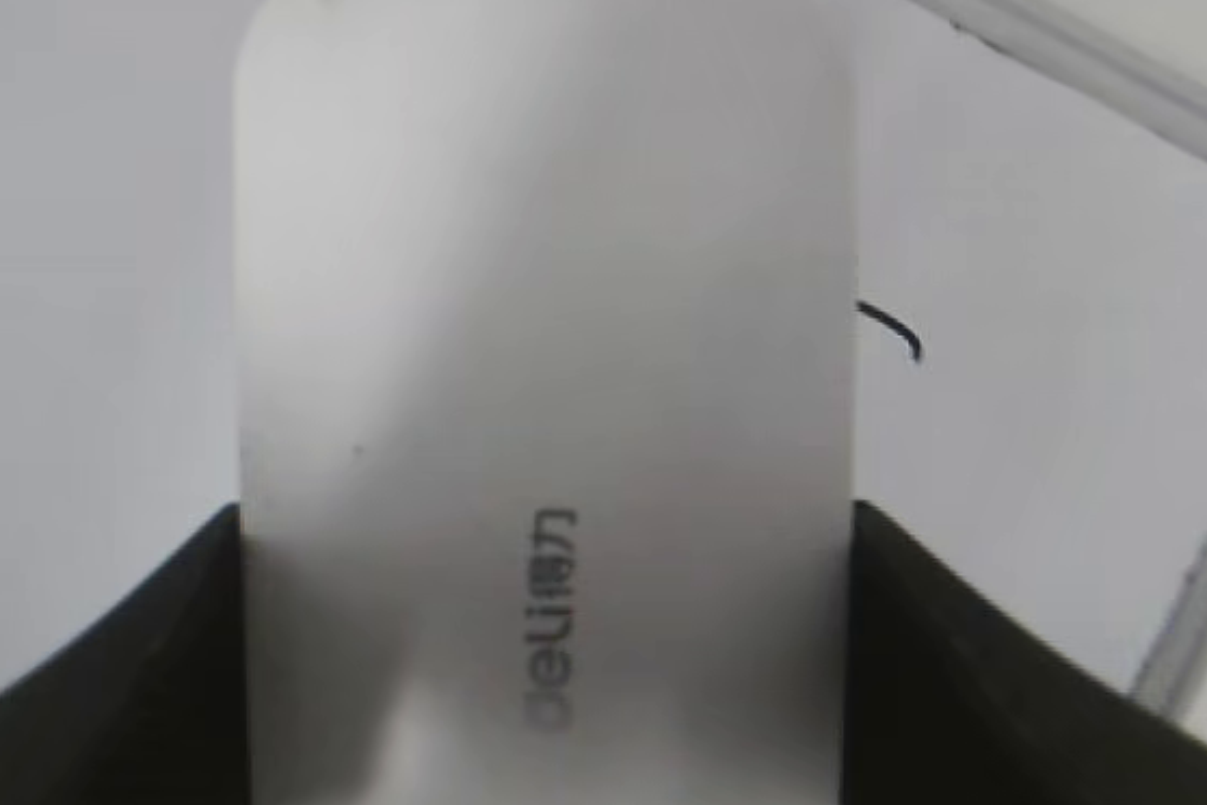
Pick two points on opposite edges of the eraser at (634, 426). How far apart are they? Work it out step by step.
True span ~ 5.9 cm
Edges: (241, 426), (851, 426)
Span in the image = 851 - 241 = 610 px
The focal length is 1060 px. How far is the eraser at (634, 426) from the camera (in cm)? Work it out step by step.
Depth = focal length * true span / span in the image = 1060 * 5.9 / 610 = 10.3 cm
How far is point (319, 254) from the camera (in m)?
0.101
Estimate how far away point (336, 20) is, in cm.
9.9
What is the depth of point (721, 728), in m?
0.106
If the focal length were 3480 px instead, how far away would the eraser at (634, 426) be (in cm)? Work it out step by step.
Depth = focal length * true span / span in the image = 3480 * 5.9 / 610 = 33.7 cm
